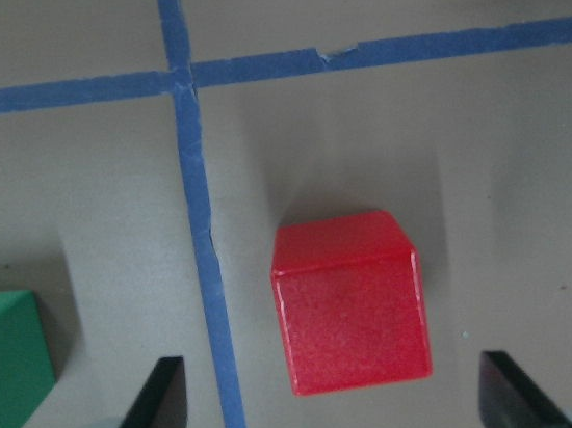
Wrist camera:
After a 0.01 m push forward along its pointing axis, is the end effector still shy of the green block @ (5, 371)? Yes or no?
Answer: Yes.
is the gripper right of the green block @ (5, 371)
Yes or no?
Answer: Yes.
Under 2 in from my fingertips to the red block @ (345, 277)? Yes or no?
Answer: Yes.
